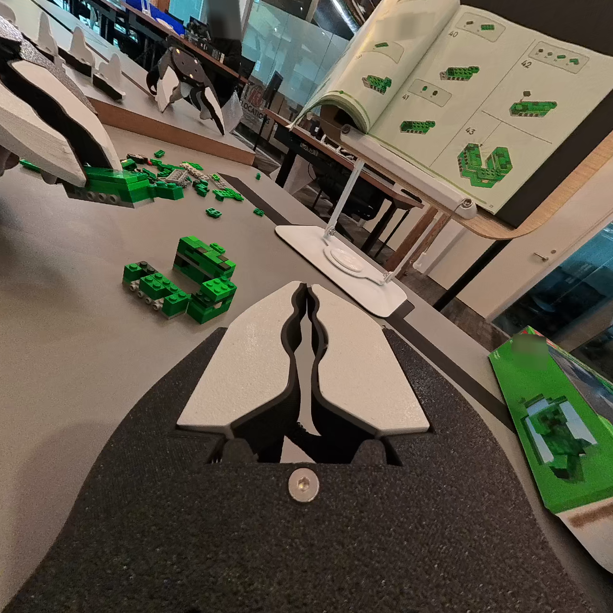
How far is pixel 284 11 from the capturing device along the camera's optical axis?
158.37 inches

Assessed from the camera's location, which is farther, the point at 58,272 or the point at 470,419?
the point at 58,272

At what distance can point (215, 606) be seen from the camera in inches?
1.45

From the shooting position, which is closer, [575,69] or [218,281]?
[218,281]

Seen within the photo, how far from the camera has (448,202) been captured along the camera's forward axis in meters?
0.312

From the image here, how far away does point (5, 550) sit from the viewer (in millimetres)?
89

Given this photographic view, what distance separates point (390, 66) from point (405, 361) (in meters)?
0.380

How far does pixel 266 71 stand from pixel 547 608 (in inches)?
236.89

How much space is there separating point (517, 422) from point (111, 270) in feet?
1.443

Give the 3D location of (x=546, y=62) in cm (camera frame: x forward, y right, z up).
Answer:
(28.3, 26.2, 26.5)

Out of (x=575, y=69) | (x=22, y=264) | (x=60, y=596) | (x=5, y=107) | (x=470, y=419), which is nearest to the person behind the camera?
(x=60, y=596)

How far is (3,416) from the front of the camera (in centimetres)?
11.3

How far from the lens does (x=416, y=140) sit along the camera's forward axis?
1.082ft

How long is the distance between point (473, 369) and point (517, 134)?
0.297 m

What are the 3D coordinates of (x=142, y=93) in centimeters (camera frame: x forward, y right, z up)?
(56.5, -35.7, 46.2)

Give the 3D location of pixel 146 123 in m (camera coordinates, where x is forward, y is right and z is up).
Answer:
(0.449, -0.277, 0.316)

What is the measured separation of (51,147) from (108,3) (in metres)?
4.446

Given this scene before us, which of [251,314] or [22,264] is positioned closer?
[251,314]

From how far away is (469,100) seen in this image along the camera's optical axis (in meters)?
0.309

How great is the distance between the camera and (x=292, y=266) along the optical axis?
352 mm

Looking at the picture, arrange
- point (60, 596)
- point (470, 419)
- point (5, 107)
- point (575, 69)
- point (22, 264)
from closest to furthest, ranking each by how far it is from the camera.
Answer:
point (60, 596) → point (470, 419) → point (5, 107) → point (22, 264) → point (575, 69)

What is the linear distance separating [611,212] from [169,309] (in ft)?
13.068

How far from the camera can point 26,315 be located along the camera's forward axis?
0.485 ft
